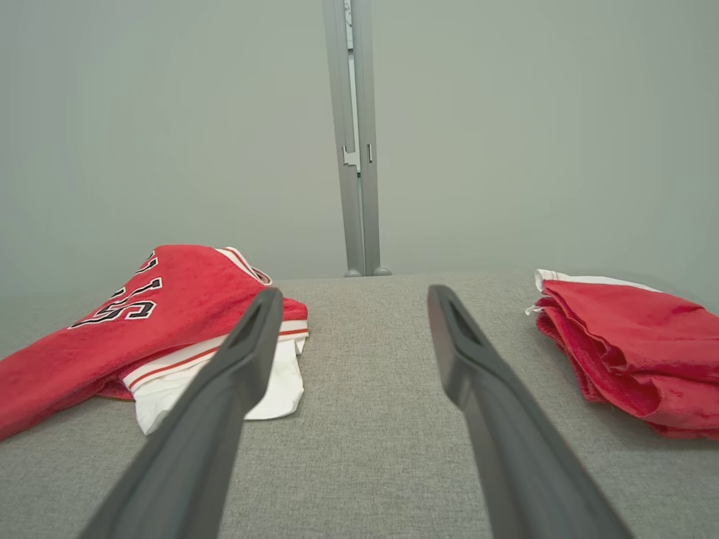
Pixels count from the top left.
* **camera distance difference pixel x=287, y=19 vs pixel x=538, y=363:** 12 inches.
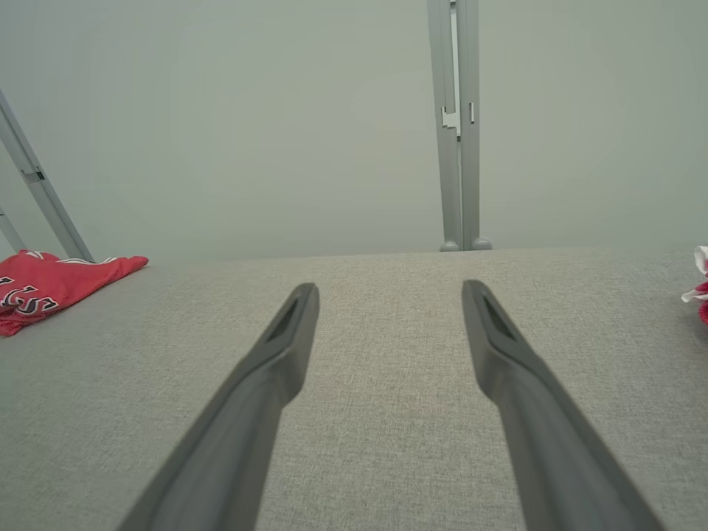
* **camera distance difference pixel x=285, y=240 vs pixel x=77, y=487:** 24 inches.
